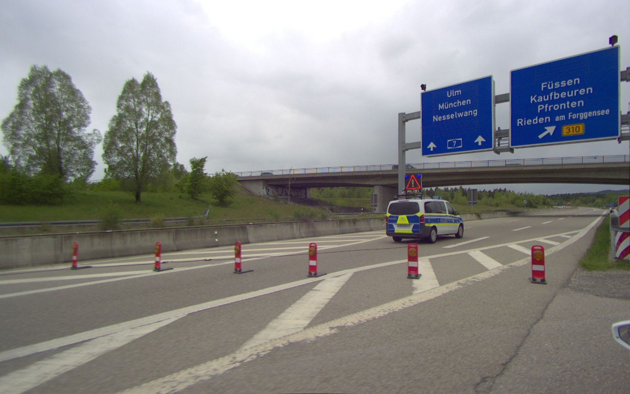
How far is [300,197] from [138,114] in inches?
1755

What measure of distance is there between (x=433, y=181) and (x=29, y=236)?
57.1 metres

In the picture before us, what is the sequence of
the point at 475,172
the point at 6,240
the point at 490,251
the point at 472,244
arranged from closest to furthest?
the point at 6,240 → the point at 490,251 → the point at 472,244 → the point at 475,172

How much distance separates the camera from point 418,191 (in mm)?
14444

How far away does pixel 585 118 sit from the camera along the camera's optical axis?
1918 centimetres

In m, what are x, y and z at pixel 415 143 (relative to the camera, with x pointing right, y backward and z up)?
(8.44, -27.83, 4.64)

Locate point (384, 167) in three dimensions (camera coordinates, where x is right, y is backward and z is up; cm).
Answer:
(1215, -5880, 563)

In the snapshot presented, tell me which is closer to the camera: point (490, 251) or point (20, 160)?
point (490, 251)

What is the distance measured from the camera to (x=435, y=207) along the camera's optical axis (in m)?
13.7

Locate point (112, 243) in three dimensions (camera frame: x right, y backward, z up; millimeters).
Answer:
(-7061, -11117, -1453)

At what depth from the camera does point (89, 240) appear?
10.6 metres

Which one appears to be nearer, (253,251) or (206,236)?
(253,251)

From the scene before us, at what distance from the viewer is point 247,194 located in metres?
65.2

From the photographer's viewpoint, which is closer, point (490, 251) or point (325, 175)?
point (490, 251)

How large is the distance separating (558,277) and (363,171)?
5659 centimetres

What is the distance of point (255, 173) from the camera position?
68.5 meters

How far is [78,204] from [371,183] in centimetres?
4510

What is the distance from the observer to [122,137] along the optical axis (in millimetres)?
34346

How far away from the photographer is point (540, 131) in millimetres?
20685

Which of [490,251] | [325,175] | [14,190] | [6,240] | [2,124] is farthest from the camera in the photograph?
[325,175]

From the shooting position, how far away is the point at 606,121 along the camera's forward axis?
730 inches

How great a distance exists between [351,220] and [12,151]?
32976 mm

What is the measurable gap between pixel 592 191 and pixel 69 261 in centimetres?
1519
